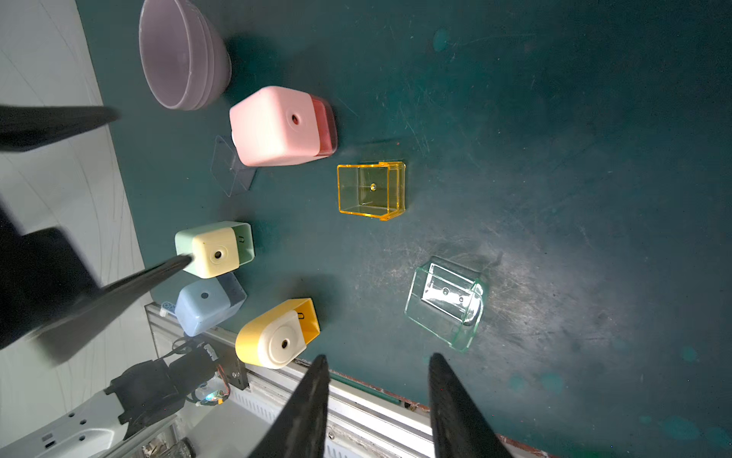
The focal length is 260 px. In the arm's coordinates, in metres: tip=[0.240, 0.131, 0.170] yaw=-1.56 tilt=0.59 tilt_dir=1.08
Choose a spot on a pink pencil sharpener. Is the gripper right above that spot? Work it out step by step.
Pink pencil sharpener: at (283, 123)
Spot straight below the gripper: (464, 254)
Offset right in the picture ≈ -0.139 m
Offset up in the picture ≈ 0.105 m
Picture right, in the arm's axes = (cos(yaw), sin(yaw)) = (cos(-1.56), sin(-1.56)) = (0.011, -1.000)
Picture up, in the arm's axes = (-sin(yaw), cos(yaw)) = (1.000, 0.011)
Move = offset right · picture right + offset up · picture up = -0.139 · (0.011, -1.000) + 0.105 · (1.000, 0.011) = (0.103, 0.140) m
Goal = tip + move = (0.240, 0.131) + (0.103, 0.140) = (0.343, 0.271) m
Length of the move = √(0.103² + 0.140²) = 0.174 m
Lined up (within 0.02 m)? 0.174 ≥ 0.02, so no
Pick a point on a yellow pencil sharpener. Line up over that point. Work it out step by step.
Yellow pencil sharpener: at (370, 183)
Spot straight below the gripper: (464, 254)
Offset right in the picture ≈ -0.097 m
Offset up in the picture ≈ 0.056 m
Picture right, in the arm's axes = (cos(yaw), sin(yaw)) = (cos(-1.56), sin(-1.56)) = (0.011, -1.000)
Picture up, in the arm's axes = (-sin(yaw), cos(yaw)) = (1.000, 0.011)
Move = offset right · picture right + offset up · picture up = -0.097 · (0.011, -1.000) + 0.056 · (1.000, 0.011) = (0.055, 0.098) m
Goal = tip + move = (0.240, 0.131) + (0.055, 0.098) = (0.295, 0.229) m
Length of the move = √(0.055² + 0.098²) = 0.112 m
Already lined up (within 0.02 m)? 0.112 ≥ 0.02, so no
